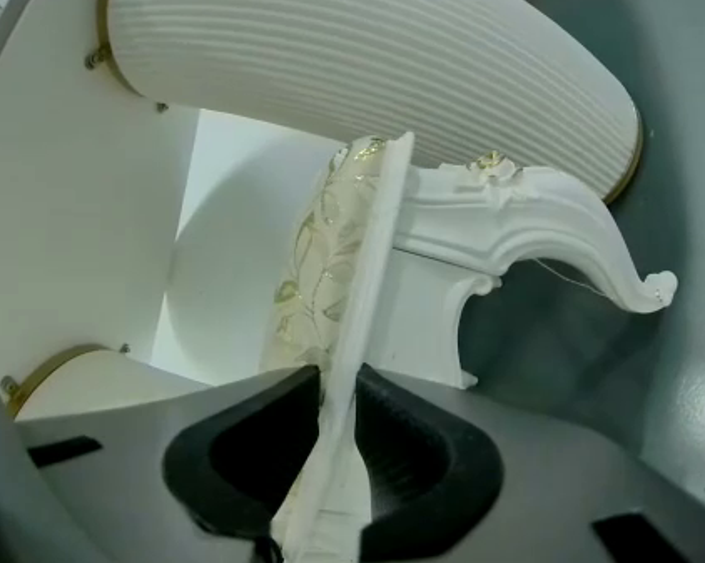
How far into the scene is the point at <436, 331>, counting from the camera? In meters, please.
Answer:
0.113 meters
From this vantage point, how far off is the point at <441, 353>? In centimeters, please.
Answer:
11.5 centimeters
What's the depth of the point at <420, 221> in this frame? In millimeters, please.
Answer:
106 millimeters
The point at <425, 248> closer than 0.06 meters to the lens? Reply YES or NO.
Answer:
NO
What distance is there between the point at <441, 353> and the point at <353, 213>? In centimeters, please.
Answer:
7.6 centimeters
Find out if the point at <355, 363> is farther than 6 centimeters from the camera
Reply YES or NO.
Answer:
YES
